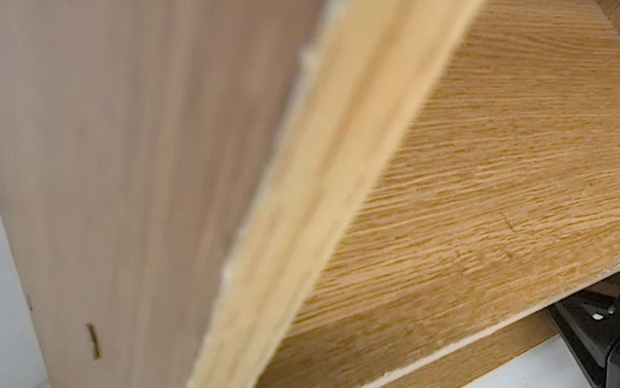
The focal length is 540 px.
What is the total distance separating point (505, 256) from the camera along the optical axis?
18.2 centimetres

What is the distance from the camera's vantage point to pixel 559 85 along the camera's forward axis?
254 mm

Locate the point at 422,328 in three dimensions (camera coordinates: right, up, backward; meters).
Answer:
(0.034, -0.038, -0.156)

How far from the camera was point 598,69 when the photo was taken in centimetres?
27.4

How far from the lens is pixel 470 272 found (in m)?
0.174

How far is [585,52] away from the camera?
0.280 meters

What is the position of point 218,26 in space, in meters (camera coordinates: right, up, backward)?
(-0.007, 0.013, -0.051)

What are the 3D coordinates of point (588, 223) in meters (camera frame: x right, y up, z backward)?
(0.116, -0.011, -0.207)

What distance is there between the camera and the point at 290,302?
6.7 centimetres

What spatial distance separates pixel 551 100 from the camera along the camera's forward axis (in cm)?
24.6

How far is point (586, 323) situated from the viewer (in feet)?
0.846

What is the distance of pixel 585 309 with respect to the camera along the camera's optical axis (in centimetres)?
26.9
